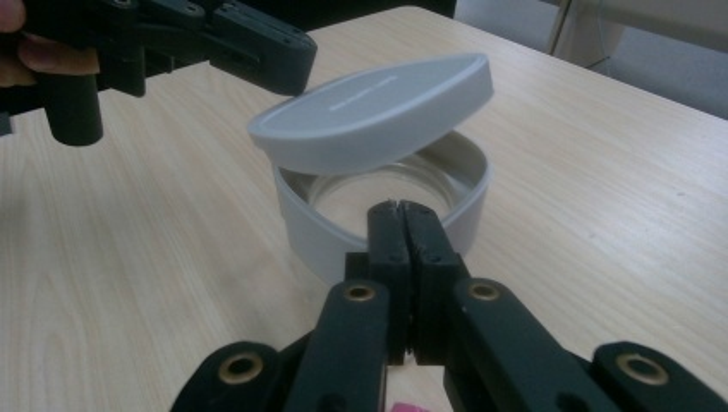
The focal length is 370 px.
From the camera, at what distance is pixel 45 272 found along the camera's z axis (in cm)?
23.9

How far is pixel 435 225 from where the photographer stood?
0.310 feet

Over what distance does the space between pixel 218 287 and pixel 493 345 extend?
0.205 metres

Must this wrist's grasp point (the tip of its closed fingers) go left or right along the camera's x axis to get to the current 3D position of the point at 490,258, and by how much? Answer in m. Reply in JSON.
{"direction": "right", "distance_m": 0.073}

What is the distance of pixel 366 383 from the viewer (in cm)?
5.0

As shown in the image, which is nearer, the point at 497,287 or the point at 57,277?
the point at 497,287

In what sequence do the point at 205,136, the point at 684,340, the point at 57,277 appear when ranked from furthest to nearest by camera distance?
the point at 205,136
the point at 57,277
the point at 684,340

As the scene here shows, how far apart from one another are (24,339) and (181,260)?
0.088 metres

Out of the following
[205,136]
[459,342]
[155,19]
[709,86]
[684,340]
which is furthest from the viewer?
[709,86]

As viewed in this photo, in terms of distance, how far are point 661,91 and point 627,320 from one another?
193.9 centimetres

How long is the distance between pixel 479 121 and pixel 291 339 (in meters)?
0.257

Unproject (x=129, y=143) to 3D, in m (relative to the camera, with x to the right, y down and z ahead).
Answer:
(-0.211, -0.057, 0.335)

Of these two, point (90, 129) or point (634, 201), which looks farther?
point (634, 201)

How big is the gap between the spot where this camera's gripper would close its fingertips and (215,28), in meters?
0.122

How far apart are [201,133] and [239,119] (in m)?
0.037

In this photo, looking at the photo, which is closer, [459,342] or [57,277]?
[459,342]

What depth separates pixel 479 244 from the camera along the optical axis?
9.72 inches

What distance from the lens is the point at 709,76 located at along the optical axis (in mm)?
1724

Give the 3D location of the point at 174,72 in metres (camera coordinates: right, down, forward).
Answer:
(-0.218, -0.153, 0.428)

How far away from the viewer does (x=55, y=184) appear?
0.298 metres

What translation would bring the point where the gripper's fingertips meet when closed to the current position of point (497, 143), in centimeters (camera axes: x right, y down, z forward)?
(10.7, -6.1, 21.1)

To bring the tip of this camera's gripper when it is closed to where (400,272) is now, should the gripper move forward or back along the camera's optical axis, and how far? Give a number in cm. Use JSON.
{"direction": "back", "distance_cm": 3.4}

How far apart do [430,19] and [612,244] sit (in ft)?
1.349

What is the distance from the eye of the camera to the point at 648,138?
1.069 feet

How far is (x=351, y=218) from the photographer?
0.861 feet

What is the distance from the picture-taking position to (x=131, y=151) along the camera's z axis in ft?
1.069

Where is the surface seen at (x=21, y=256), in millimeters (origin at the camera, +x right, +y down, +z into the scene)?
(-229, 34, 248)
